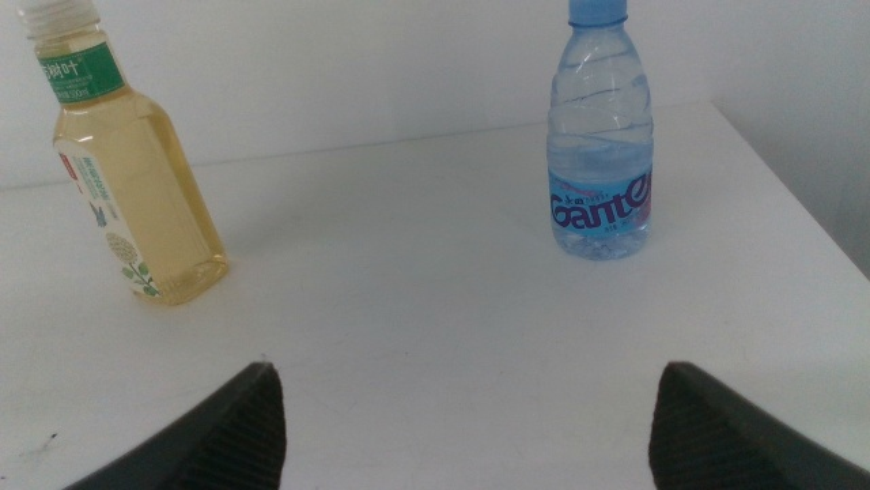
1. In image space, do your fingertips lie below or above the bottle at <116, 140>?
below
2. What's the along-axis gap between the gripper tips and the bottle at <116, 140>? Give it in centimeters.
26.9cm
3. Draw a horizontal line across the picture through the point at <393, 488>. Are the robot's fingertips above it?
yes
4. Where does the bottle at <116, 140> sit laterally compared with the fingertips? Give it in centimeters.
left: 19.9cm
